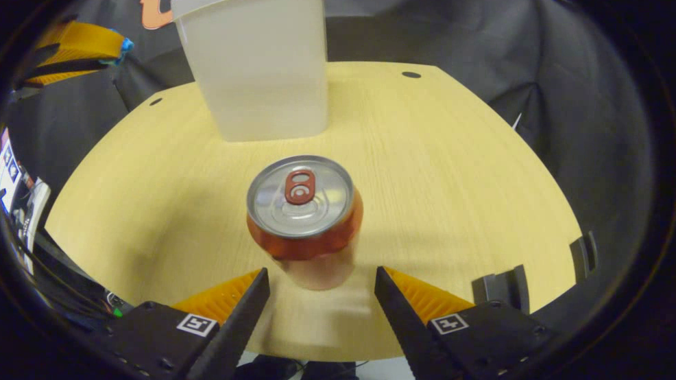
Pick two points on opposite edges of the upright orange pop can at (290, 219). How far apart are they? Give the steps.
Actual size ≈ 5.8 cm
Edge pixels: (247, 214), (359, 228)
Size in the image = sqrt((359 - 247)^2 + (228 - 214)^2) = 113 px
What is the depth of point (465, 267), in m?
0.161
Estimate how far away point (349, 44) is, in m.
0.562
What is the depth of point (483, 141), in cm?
28.4
